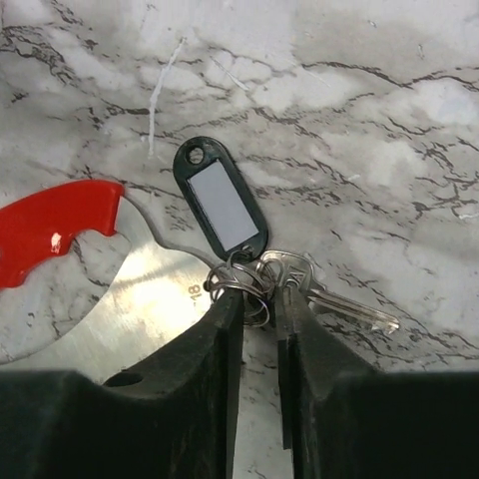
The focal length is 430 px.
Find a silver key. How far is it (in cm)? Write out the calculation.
Location: (296, 266)
Opposite edges: (263, 254), (396, 329)
Size in the image = sqrt((396 - 263)^2 + (329 - 254)^2) = 153 px
True size: about 5.3 cm
Distance from the camera = focal length * true size / size in the image = 430 * 5.3 / 153 = 14.9 cm
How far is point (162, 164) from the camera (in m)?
0.159
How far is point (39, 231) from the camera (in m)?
0.167
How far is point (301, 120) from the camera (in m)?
0.149
